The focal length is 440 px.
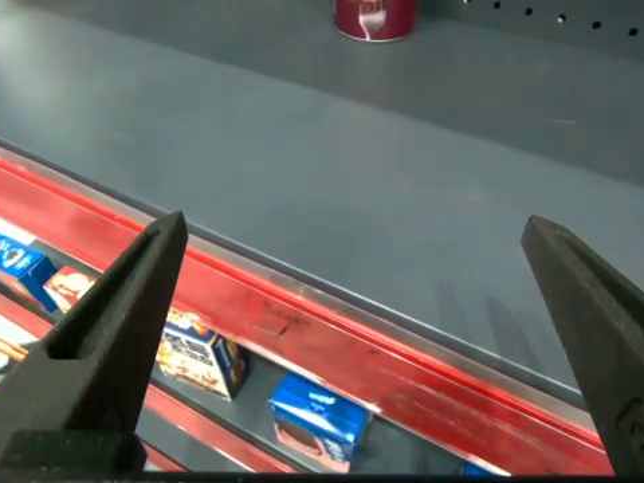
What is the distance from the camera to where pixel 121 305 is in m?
0.09

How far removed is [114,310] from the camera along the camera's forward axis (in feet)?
0.28

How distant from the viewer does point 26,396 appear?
0.07 metres

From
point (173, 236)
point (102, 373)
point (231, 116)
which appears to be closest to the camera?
point (102, 373)

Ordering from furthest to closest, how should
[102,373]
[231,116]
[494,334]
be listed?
[231,116] → [494,334] → [102,373]

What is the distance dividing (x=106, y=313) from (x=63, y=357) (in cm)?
1.1

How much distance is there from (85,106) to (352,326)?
0.520ft

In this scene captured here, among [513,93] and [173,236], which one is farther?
[513,93]

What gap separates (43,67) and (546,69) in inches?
10.21

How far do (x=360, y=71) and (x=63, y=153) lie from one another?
0.469 feet

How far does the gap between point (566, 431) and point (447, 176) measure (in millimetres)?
103

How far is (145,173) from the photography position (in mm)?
182

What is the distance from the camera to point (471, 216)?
175 millimetres

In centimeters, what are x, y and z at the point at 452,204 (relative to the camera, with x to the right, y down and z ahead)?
(5.3, -1.5, 17.8)

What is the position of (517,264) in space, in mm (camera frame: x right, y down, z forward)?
(73, 9, 164)

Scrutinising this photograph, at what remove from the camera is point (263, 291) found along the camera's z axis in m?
0.16

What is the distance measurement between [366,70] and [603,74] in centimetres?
12.7

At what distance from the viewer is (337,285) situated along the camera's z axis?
0.516ft

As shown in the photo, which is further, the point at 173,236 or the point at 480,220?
the point at 480,220

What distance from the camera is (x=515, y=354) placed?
146mm

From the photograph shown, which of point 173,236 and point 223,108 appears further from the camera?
point 223,108

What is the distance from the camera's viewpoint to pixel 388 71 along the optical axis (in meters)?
0.23

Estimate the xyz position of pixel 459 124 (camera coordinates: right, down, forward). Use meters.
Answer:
(0.064, -0.055, 0.205)
